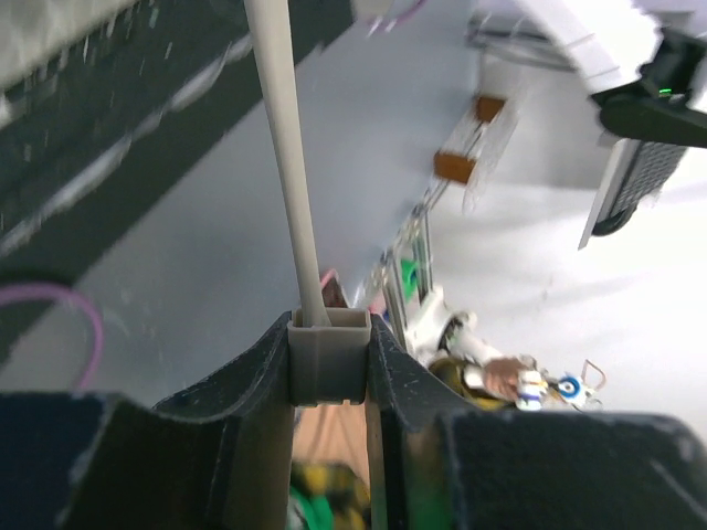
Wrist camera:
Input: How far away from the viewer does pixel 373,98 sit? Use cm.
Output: About 55.7 centimetres
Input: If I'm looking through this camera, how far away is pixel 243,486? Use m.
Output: About 0.069 metres
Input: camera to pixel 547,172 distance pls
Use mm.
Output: About 1017 millimetres
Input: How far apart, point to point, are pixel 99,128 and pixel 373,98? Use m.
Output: About 0.355 metres
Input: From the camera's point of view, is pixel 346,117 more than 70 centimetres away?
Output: No
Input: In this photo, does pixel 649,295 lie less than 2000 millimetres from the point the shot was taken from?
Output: Yes
